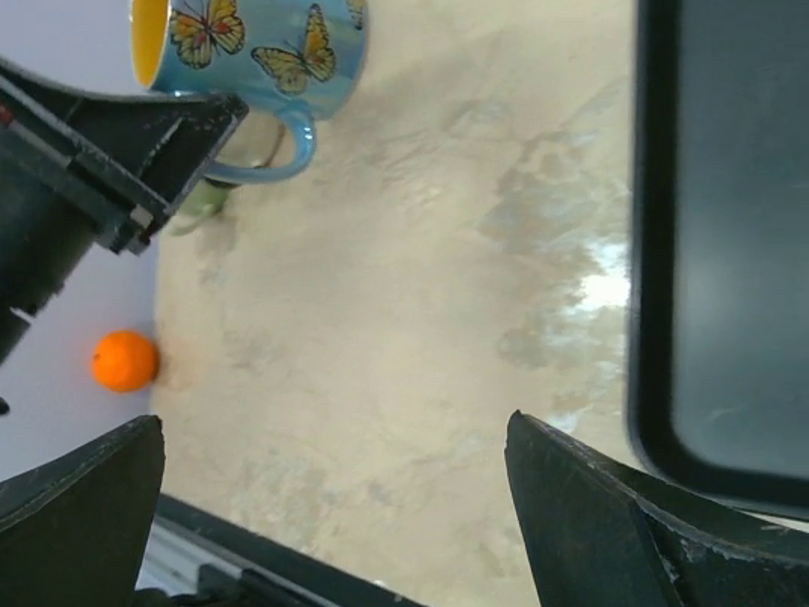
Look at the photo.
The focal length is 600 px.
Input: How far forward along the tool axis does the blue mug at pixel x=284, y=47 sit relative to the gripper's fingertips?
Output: 0.235 m.
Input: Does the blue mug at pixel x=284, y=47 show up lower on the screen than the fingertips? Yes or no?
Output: No.
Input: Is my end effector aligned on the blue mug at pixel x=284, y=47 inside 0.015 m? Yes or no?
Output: No.
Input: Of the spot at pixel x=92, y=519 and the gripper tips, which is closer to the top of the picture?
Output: The gripper tips.
